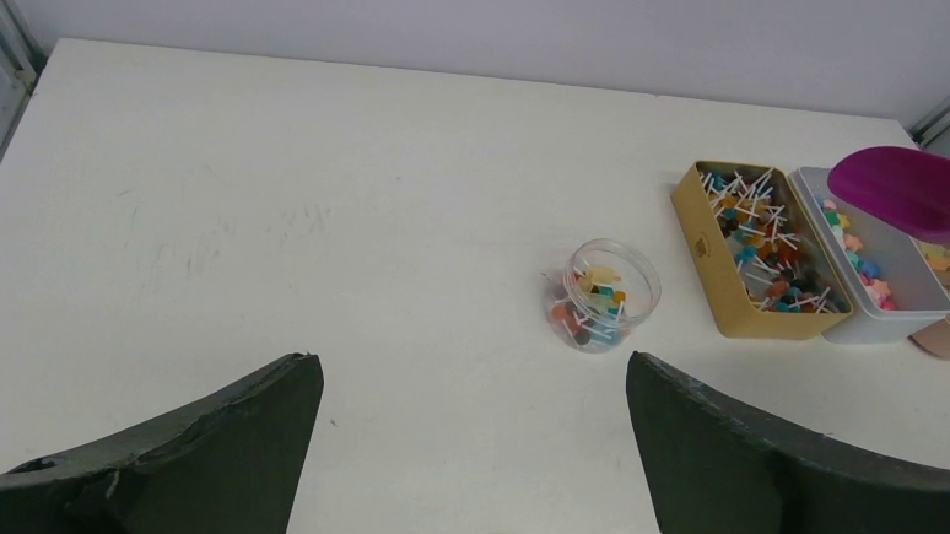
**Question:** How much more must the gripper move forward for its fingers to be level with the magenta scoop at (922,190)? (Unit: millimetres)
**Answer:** The magenta scoop at (922,190): 239 millimetres.

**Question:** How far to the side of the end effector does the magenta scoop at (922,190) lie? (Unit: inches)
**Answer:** Probably 13.3 inches to the right.

